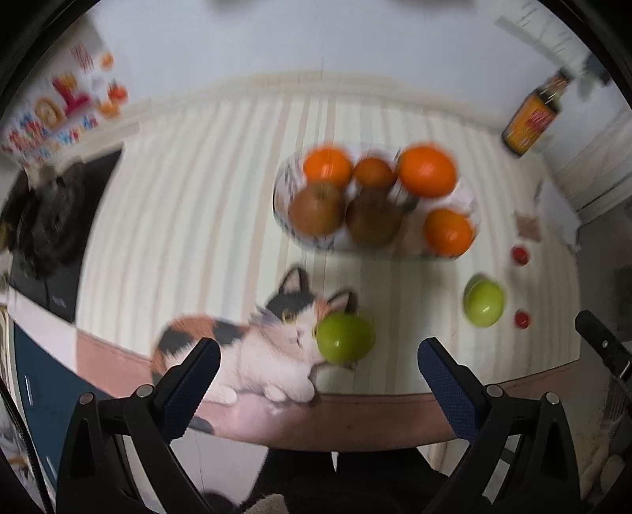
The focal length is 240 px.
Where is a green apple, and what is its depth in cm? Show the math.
Pixel: (345, 338)
Opposite edges: (316, 338), (375, 338)
Size in the image = 375 - 316 = 59 px
True size: about 6.0 cm
Distance = focal length * true size / size in the image = 240 * 6.0 / 59 = 24.4 cm
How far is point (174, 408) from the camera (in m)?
0.062
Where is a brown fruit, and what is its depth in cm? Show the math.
Pixel: (316, 211)
Opposite edges: (297, 231), (339, 189)
Size in the image = sqrt((339 - 297)^2 + (231 - 189)^2) = 59 px
True size: about 6.1 cm
Distance = focal length * true size / size in the image = 240 * 6.1 / 59 = 24.8 cm
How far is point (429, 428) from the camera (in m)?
0.240
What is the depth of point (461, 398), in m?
0.065
